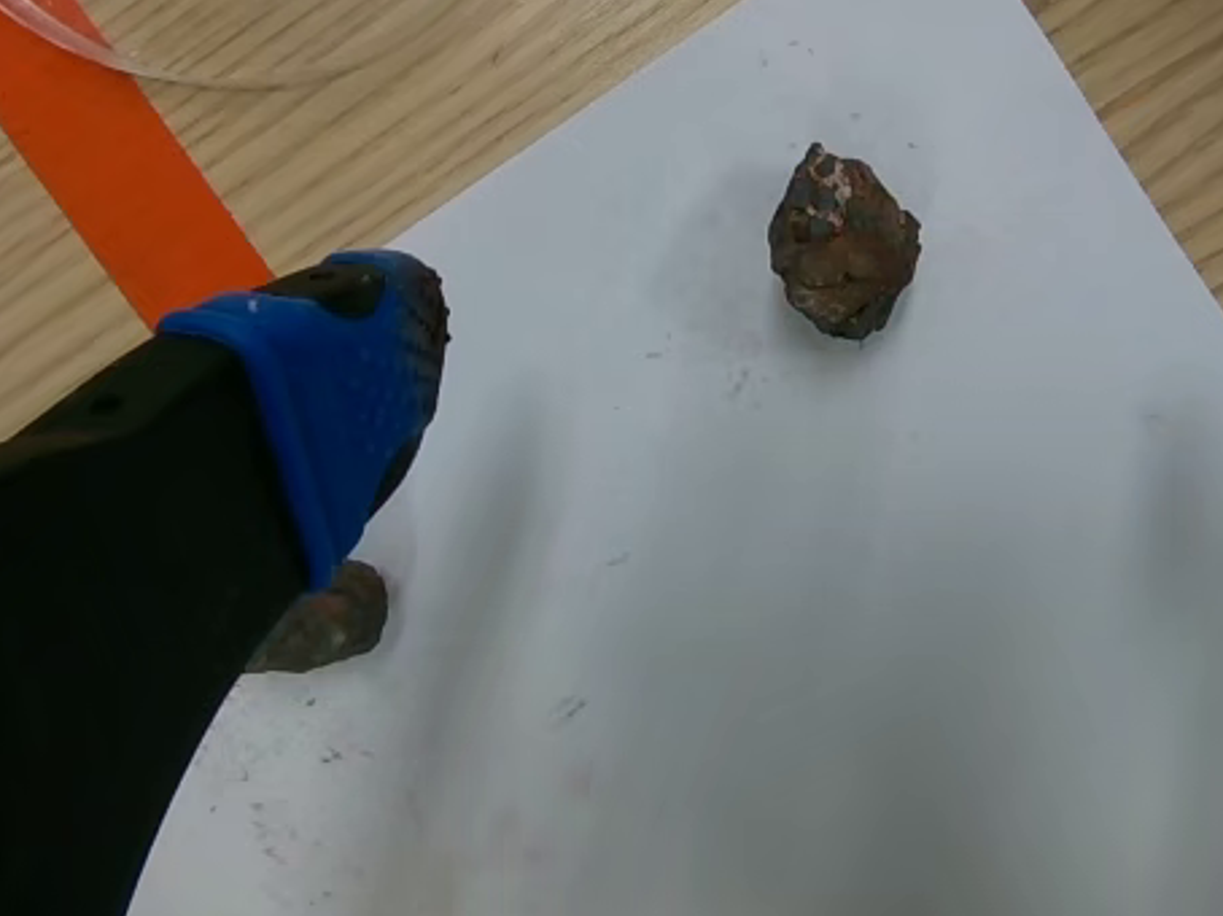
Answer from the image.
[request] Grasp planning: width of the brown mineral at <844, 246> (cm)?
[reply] 2.1cm.
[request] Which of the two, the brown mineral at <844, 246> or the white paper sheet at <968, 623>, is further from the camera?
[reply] The white paper sheet.
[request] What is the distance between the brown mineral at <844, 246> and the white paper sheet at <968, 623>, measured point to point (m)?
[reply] 0.066m.
